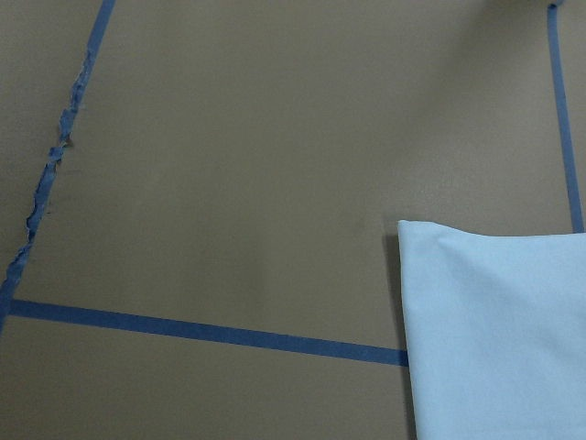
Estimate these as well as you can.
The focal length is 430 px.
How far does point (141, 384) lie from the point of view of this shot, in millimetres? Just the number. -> 261
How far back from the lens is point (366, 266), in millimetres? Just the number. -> 304
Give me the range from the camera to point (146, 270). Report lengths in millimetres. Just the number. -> 284
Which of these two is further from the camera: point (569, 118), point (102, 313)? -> point (569, 118)
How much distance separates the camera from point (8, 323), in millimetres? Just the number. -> 263
